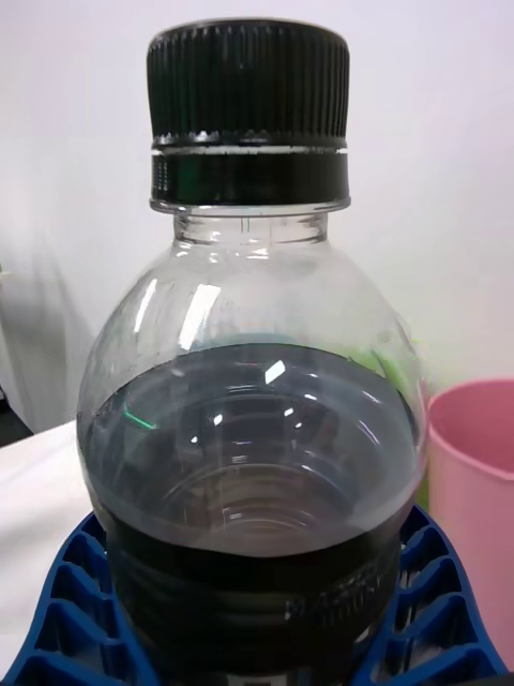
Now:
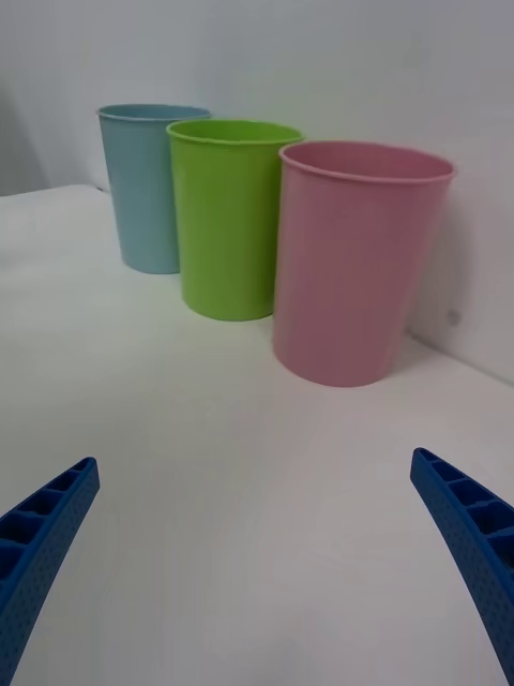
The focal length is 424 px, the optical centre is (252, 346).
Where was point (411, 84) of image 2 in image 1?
out of view
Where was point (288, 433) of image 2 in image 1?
out of view
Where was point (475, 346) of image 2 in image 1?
out of view
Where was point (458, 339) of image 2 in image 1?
out of view
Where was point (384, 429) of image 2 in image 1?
out of view
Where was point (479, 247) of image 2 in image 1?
out of view
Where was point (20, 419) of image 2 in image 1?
out of view
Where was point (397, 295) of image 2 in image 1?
out of view
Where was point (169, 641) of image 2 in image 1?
out of view
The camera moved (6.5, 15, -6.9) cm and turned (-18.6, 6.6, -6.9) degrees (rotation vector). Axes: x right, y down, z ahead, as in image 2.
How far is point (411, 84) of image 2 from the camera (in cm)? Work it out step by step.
Match in image 1: out of view, so can't triangulate
Estimated depth ~ 43.7 cm
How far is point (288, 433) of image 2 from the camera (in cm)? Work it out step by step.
Match in image 1: out of view, so can't triangulate
Estimated depth ~ 40.4 cm
